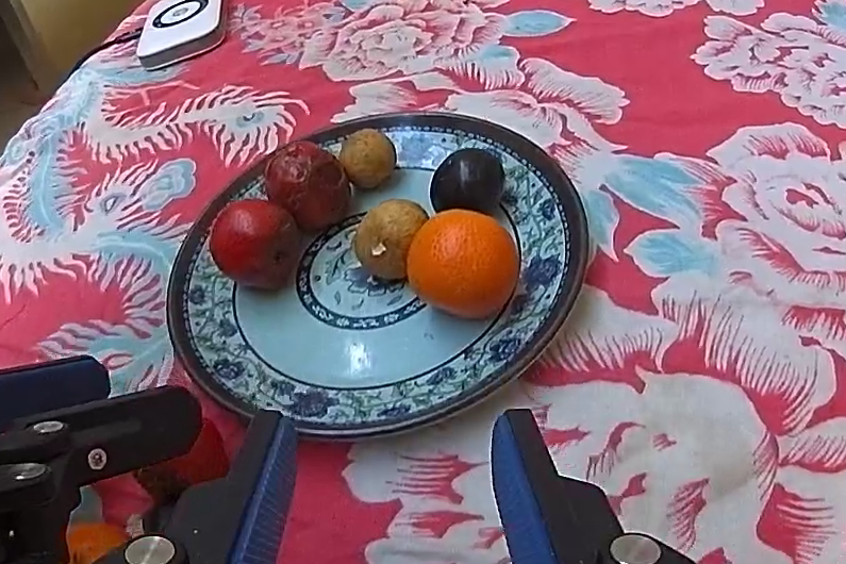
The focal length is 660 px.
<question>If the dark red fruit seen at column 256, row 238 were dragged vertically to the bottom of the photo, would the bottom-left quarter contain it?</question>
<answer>yes</answer>
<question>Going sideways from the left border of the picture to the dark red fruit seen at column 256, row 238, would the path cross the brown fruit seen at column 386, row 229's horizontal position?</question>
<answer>no</answer>
